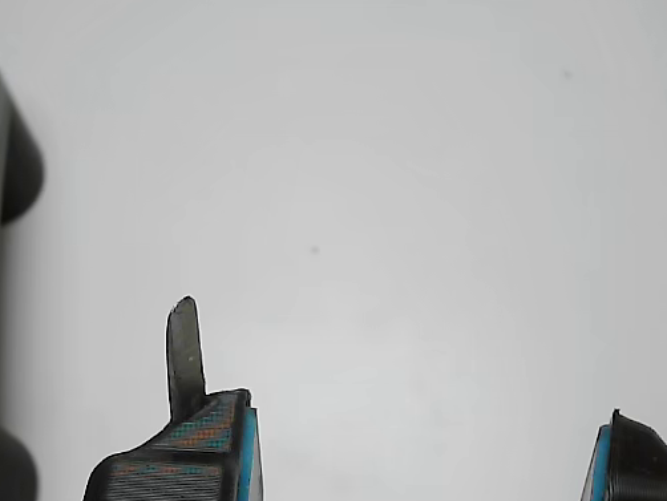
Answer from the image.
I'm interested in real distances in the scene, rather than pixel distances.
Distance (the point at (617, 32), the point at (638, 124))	0.044 m
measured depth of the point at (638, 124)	0.326 m
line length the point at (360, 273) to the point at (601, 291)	0.082 m
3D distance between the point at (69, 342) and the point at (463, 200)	0.143 m
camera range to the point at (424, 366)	0.290 m
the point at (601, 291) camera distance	0.299 m
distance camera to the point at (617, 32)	0.345 m
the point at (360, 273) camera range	0.304 m
